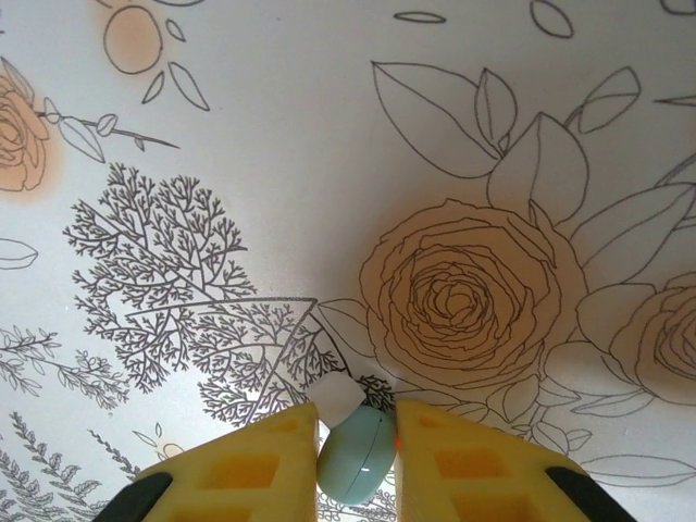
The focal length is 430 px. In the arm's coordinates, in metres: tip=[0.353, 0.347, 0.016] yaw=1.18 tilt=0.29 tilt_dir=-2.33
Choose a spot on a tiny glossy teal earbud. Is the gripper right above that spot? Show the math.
Tiny glossy teal earbud: pixel (357, 462)
Going straight down, the gripper lands at: (356, 422)
Gap right in the picture ≈ 0.003 m
Gap up in the picture ≈ -0.001 m
Picture right, in the arm's axes = (cos(yaw), sin(yaw)) = (cos(1.18), sin(1.18)) = (0.381, 0.925)
Picture up, in the arm's axes = (-sin(yaw), cos(yaw)) = (-0.925, 0.381)
Move = gap right × picture right + gap up × picture up = 0.003 × (0.381, 0.925) + (-0.001) × (-0.925, 0.381) = (0.002, 0.002) m
New position = tip + move = (0.353, 0.347) + (0.002, 0.002) = (0.355, 0.349) m
Length of the move = √(0.002² + 0.002²) = 0.003 m
Lined up (within 0.02 m)? 0.003 < 0.02, so yes
